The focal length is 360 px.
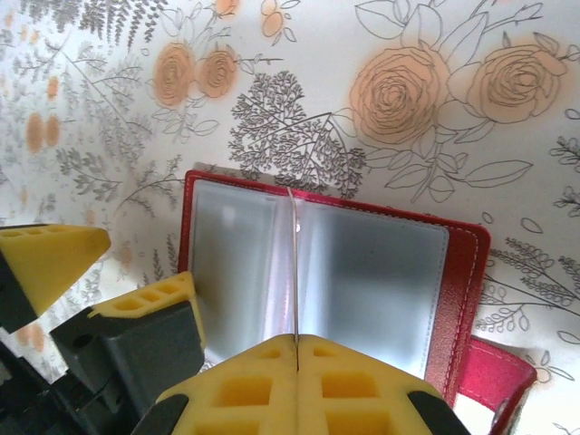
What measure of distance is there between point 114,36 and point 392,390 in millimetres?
297

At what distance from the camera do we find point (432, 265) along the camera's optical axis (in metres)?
0.131

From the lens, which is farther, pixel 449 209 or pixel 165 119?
pixel 165 119

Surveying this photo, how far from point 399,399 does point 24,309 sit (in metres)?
0.232

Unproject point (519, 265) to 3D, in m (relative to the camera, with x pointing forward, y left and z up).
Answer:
(0.119, -0.077, -0.016)

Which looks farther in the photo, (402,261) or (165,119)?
(165,119)

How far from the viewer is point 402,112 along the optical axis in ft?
0.461

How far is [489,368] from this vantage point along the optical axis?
4.83 inches

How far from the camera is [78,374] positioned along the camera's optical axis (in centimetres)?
12.8

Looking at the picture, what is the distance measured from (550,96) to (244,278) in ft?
0.485

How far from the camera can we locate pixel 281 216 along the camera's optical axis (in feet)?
0.556

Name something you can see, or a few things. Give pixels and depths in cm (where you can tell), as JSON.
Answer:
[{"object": "open card holder", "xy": [362, 282], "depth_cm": 14.7}, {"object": "thin sheet", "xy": [294, 263]}, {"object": "counter", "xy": [517, 119], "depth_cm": 11.8}]

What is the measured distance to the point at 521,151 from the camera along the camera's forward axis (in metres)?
0.118

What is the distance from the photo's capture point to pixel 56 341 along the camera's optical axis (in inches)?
4.91

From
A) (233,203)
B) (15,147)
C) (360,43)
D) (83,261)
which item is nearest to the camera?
(360,43)

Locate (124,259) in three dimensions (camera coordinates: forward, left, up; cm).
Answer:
(25.6, 12.2, -3.1)

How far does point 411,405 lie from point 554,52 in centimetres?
11.9

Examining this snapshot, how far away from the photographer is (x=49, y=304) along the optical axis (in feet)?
0.721
